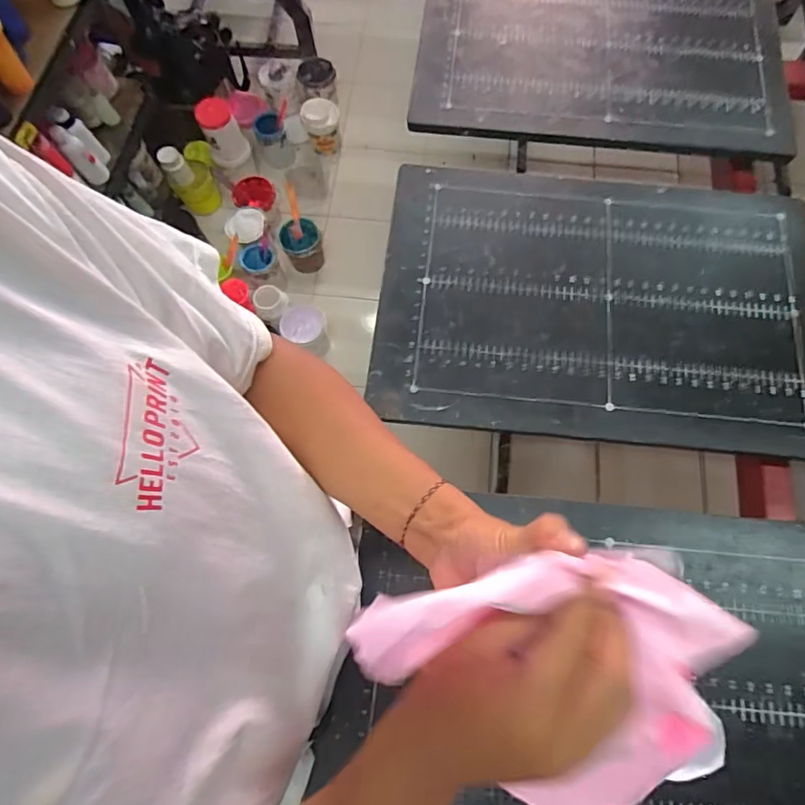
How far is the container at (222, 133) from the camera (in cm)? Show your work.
Endpoints: (202, 99), (240, 167)
Real span: about 24.2 cm
Apparent span = sqrt((240 - 202)^2 + (167 - 99)^2) = 78 px
Focal length: about 510 px
Depth = focal length * real span / apparent span = 510 * 24.2 / 78 = 158.2 cm
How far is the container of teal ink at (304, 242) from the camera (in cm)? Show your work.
Endpoints: (304, 217), (304, 274)
Real span: about 18.1 cm
Apparent span = 274 - 217 = 57 px
Depth = focal length * real span / apparent span = 510 * 18.1 / 57 = 161.9 cm
